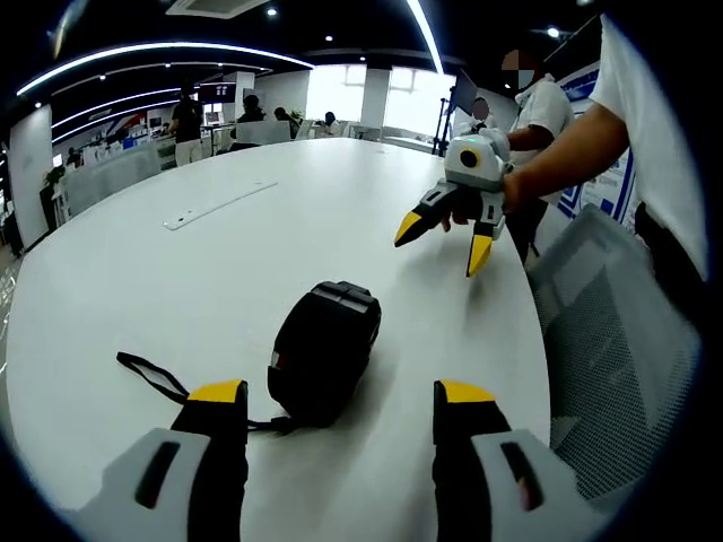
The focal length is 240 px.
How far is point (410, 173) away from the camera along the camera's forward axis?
2.691 ft

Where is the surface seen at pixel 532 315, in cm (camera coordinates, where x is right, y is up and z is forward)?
(24.7, -5.5, 25.4)

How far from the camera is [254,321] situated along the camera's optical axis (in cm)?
20.5

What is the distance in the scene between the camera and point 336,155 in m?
0.940

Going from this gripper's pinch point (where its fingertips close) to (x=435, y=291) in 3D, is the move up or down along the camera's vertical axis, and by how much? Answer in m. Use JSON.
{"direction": "up", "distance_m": 0.039}

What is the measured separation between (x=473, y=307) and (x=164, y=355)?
0.329 m

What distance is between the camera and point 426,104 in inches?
164.21

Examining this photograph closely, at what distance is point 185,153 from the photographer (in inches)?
77.14

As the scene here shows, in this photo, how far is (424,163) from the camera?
111.4 cm

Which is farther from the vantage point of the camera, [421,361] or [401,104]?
[401,104]

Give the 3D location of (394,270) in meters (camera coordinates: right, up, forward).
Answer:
(0.053, 0.006, 0.297)

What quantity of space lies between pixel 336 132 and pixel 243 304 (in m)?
5.210

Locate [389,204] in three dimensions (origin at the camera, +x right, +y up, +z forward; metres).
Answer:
(0.078, 0.151, 0.488)

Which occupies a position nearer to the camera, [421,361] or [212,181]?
[421,361]

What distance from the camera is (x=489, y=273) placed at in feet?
1.052

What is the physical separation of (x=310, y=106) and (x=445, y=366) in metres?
7.050

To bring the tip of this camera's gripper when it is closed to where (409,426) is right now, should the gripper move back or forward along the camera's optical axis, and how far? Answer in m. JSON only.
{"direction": "forward", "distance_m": 0.028}

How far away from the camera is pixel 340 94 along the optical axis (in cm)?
484.1

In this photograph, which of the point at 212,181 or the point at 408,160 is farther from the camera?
the point at 408,160

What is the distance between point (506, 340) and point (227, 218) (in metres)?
0.447

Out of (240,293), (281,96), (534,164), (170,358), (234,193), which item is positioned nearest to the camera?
(170,358)

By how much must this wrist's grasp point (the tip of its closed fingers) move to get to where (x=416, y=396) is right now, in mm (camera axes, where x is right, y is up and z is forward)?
(46, -37, 49)

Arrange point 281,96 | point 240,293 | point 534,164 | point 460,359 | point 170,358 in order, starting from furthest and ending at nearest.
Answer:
point 281,96 → point 534,164 → point 240,293 → point 460,359 → point 170,358

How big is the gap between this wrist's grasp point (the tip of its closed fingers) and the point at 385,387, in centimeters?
6.5

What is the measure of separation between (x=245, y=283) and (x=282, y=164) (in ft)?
2.065

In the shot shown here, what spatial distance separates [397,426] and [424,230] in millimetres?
215

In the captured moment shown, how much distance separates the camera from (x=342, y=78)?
4.586 metres
